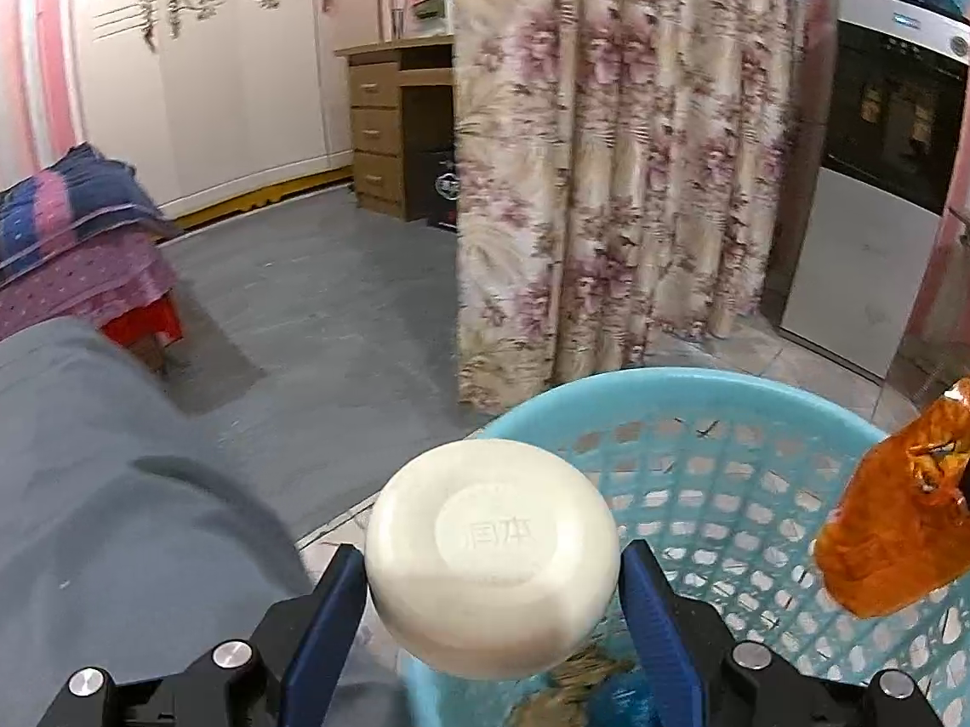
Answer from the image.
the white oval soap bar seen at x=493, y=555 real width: 2.2 in
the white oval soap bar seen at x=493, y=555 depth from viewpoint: 4.3 in
